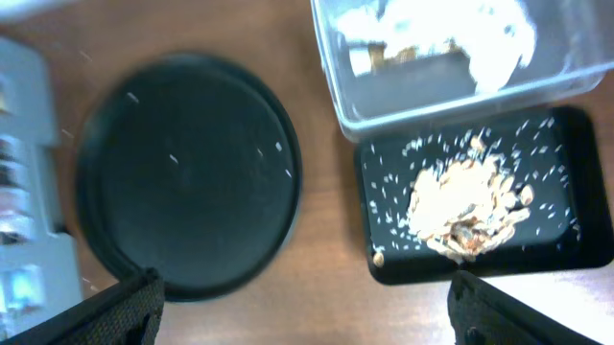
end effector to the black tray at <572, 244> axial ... 23.7 centimetres
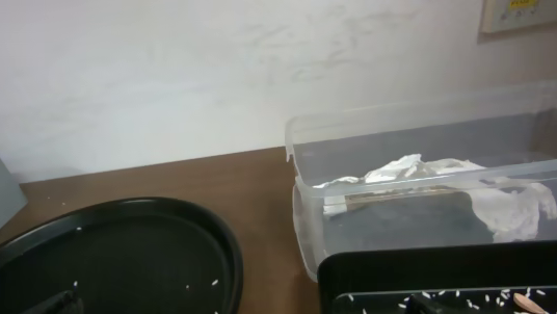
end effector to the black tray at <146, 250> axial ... 26.7 centimetres
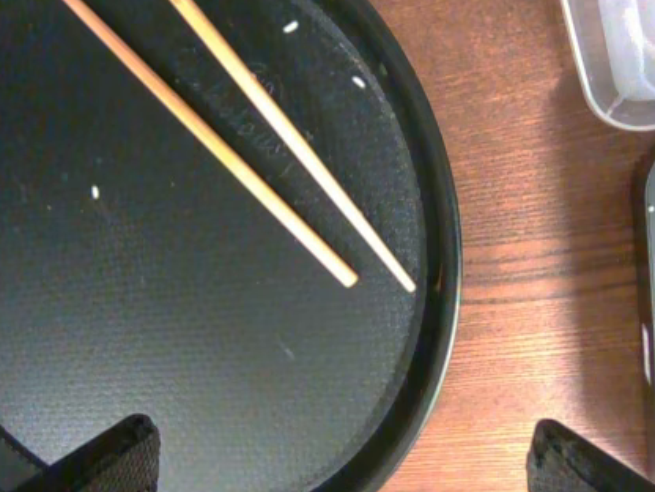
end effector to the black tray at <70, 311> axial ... 18.6 centimetres
